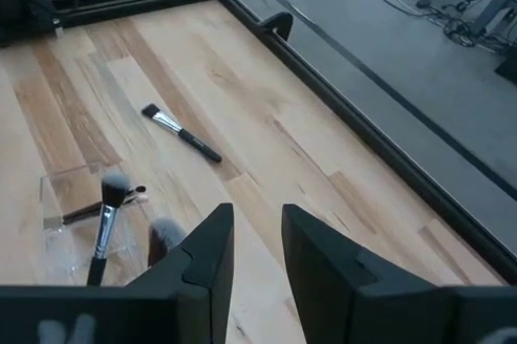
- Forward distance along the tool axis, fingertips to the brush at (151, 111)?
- 35 centimeters
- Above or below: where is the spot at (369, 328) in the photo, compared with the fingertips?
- Below
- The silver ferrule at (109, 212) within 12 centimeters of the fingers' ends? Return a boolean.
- False
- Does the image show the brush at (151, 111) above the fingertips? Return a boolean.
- True
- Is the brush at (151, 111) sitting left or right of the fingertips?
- Left
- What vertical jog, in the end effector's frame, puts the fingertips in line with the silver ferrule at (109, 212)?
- Down 7 centimeters
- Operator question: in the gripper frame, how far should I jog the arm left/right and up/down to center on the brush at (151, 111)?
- Left 11 centimeters, then down 5 centimeters
